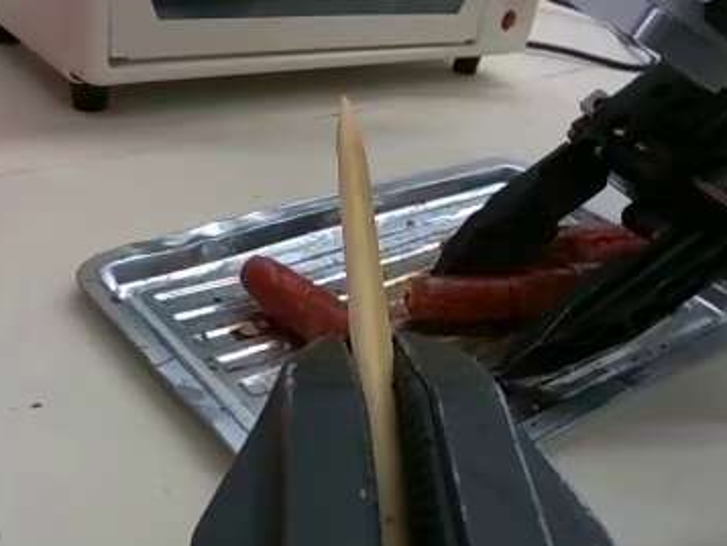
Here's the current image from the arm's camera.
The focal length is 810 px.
Need depth of the spot at pixel (548, 300) from the camera. From where the picture was taken, the spot at pixel (548, 300) is about 276 mm away.
Any tray in view? Return a boolean. true
